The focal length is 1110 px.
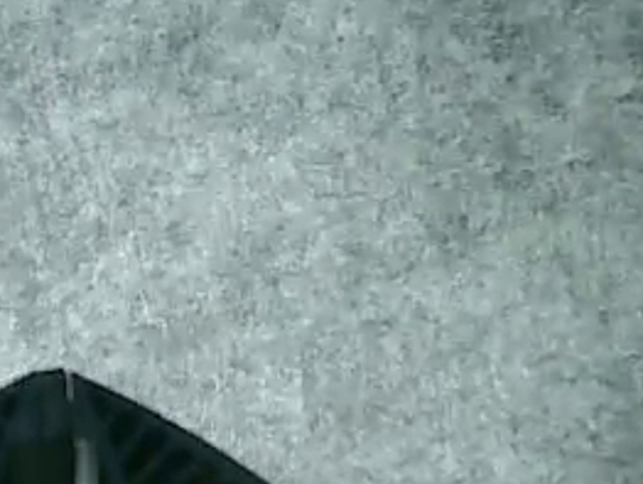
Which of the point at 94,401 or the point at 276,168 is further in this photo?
the point at 276,168

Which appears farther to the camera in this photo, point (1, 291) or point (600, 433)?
point (600, 433)

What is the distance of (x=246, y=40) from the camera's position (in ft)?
0.682

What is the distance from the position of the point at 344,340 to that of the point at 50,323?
60 millimetres

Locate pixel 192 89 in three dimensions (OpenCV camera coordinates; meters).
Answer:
(-0.024, -0.029, 0.209)

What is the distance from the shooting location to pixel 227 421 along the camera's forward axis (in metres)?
0.231

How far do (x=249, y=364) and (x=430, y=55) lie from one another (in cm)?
7.1

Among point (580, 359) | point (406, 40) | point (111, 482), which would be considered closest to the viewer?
point (111, 482)

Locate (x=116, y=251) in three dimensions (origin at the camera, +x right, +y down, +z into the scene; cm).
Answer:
(-4.0, 0.2, 21.8)

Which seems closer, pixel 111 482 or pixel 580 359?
pixel 111 482

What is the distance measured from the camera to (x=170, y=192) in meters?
0.215

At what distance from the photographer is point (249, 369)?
8.98 inches

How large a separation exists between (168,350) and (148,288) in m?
0.014

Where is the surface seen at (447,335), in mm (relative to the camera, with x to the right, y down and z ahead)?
(25, 19, 231)

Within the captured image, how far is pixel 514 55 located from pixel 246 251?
62mm

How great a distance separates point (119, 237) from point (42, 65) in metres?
0.037

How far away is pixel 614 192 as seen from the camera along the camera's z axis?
0.226 m

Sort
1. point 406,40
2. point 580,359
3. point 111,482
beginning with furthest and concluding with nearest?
point 580,359
point 406,40
point 111,482

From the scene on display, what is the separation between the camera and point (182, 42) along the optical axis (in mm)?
206

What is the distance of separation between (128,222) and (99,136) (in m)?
0.018

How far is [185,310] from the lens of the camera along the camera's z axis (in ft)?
0.731

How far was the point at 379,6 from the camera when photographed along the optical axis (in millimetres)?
209

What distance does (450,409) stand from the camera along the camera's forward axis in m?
0.236
